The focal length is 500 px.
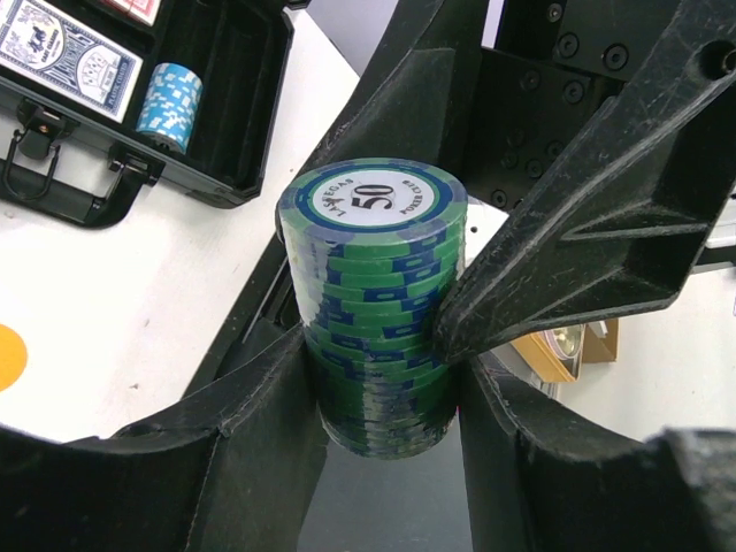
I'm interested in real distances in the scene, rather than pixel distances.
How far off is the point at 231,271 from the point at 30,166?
17.3 centimetres

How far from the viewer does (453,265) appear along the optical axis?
10.4 centimetres

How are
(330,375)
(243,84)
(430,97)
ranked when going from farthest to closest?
(243,84), (430,97), (330,375)

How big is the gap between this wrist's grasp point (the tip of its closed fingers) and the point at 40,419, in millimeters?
320

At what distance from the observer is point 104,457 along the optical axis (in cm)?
4.4

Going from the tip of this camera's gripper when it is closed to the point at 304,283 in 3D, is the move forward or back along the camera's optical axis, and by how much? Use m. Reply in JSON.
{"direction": "back", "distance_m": 0.043}

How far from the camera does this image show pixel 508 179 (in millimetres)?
168

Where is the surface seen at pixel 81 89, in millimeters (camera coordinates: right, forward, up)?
(-212, 385, 139)

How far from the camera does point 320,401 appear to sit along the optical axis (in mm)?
131

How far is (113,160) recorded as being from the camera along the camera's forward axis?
381 millimetres

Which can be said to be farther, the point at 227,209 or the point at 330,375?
the point at 227,209

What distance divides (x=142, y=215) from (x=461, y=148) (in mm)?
338

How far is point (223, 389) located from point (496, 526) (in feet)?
0.178

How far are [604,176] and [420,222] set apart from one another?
3.9cm

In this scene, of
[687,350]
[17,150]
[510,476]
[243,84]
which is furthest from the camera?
[687,350]

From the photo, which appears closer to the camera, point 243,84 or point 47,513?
point 47,513

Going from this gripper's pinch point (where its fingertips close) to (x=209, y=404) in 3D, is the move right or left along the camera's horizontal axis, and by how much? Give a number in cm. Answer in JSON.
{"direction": "left", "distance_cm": 3.4}

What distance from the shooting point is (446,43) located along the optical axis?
14.1 cm

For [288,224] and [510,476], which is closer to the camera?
[510,476]

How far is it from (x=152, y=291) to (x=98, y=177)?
0.322 feet

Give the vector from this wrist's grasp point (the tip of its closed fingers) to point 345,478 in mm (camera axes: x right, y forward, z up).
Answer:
(-29, 377, -196)

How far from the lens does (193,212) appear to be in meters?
0.461

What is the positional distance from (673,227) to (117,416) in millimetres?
398

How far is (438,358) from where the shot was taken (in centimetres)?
10.5

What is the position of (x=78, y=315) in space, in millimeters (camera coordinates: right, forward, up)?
(-213, 383, -30)

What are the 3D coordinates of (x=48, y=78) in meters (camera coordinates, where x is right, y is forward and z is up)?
(-0.227, 0.371, 0.141)

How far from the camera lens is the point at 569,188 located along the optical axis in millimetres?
99
